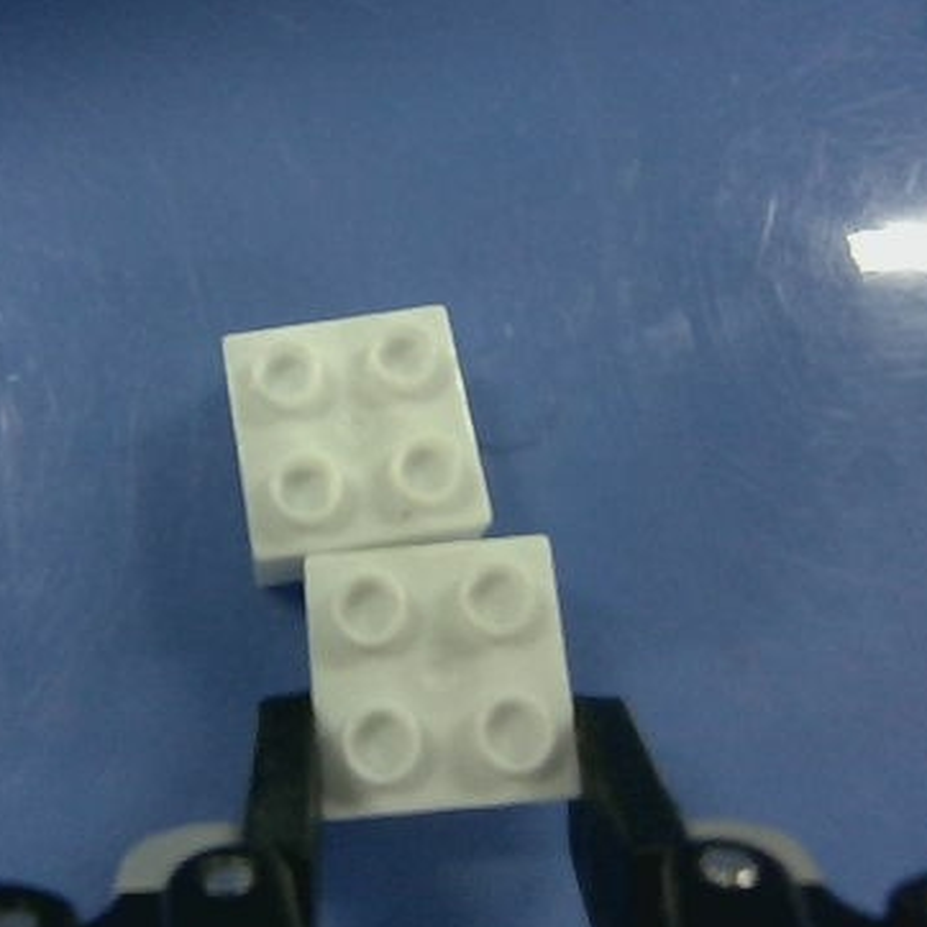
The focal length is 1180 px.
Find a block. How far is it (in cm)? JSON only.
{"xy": [439, 656], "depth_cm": 14.5}
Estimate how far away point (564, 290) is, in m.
0.189
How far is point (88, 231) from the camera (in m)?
0.188
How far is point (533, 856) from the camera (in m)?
0.158
